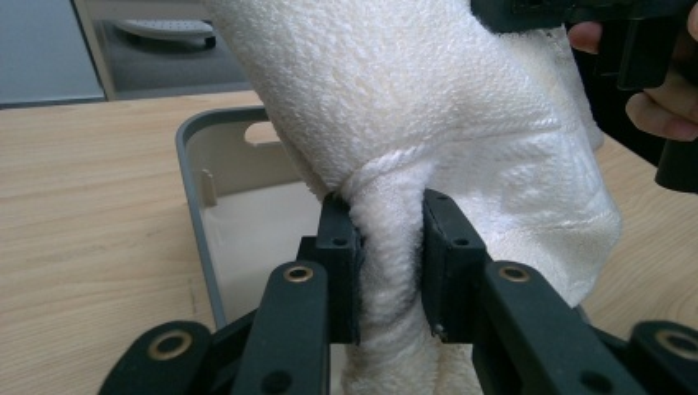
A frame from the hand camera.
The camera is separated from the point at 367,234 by 0.09 meters.
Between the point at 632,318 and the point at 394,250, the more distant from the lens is the point at 632,318.
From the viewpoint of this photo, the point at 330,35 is 0.08 meters away.
